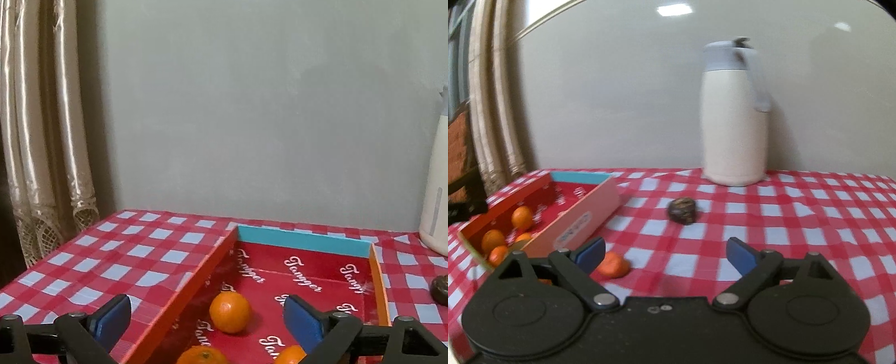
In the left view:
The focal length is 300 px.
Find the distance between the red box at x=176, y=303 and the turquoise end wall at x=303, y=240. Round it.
18cm
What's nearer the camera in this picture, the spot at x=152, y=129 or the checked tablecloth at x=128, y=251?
The checked tablecloth at x=128, y=251
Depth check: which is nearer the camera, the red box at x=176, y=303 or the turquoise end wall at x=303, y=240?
The red box
